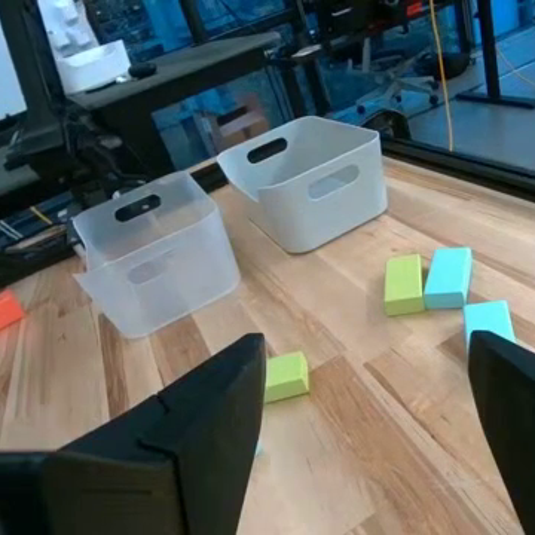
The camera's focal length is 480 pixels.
To nest the small green cube near [286, 369] onto the long green block near [404, 269], which horizontal direction must the small green cube near [286, 369] move as the camera sees it: right or left?
right
If the small green cube near [286, 369] and the long green block near [404, 269] are sorted by x with reverse=True, which ends up last, the long green block near [404, 269] or the small green cube near [286, 369]?
the small green cube
Suppose someone pokes the white bin near [161, 260] so it slides left in the picture; does it go toward the centre or away from the centre of the frame?
away from the centre
With image rows numbered from the top starting at zero, is the row number of the small green cube near [286, 369] smaller than that of the long green block near [404, 269]?
no
